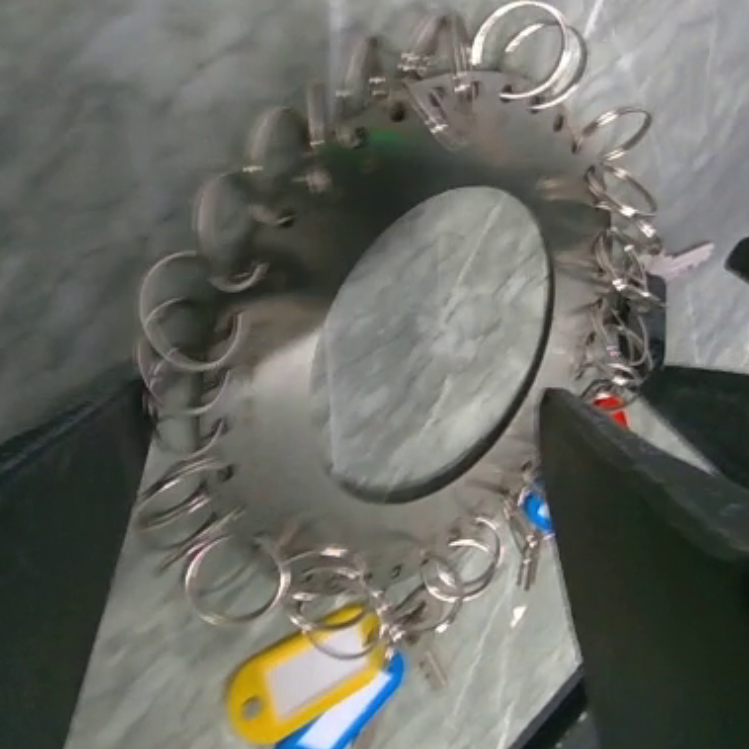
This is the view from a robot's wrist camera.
Query: Estimate the distance between the fingertips and the blue tag at (311, 740). Report lengths in m.
Result: 0.130 meters
